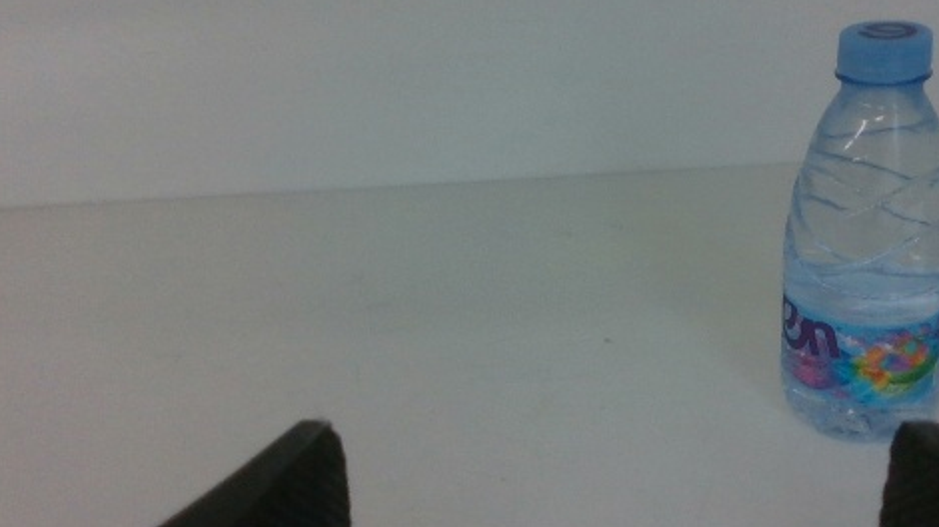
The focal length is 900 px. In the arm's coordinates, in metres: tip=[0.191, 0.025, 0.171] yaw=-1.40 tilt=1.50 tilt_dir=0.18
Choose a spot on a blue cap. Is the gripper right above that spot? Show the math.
Blue cap: at (886, 46)
Going straight down, the gripper lands: below the image
Error right in the image ≈ 0.102 m
Error up in the image ≈ 0.219 m
Image right, in the arm's axes = (cos(yaw), sin(yaw)) = (cos(-1.40), sin(-1.40)) = (0.170, -0.985)
Image up, in the arm's axes = (-sin(yaw), cos(yaw)) = (0.985, 0.170)
Move = error right × image right + error up × image up = 0.102 × (0.170, -0.985) + 0.219 × (0.985, 0.170) = (0.233, -0.063) m
Target = tip + move = (0.191, 0.025) + (0.233, -0.063) = (0.424, -0.038) m
Length of the move = √(0.233² + (-0.063)²) = 0.241 m
Lined up (within 0.02 m)? 0.241 ≥ 0.02, so no
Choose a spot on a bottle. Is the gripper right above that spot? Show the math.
Bottle: at (874, 222)
Going straight down, the gripper lands: below the image
Error right in the image ≈ 0.100 m
Error up in the image ≈ 0.214 m
Image right, in the arm's axes = (cos(yaw), sin(yaw)) = (cos(-1.40), sin(-1.40)) = (0.170, -0.985)
Image up, in the arm's axes = (-sin(yaw), cos(yaw)) = (0.985, 0.170)
Move = error right × image right + error up × image up = 0.100 × (0.170, -0.985) + 0.214 × (0.985, 0.170) = (0.228, -0.062) m
Target = tip + move = (0.191, 0.025) + (0.228, -0.062) = (0.419, -0.037) m
Length of the move = √(0.228² + (-0.062)²) = 0.236 m
Lined up (within 0.02 m)? 0.236 ≥ 0.02, so no
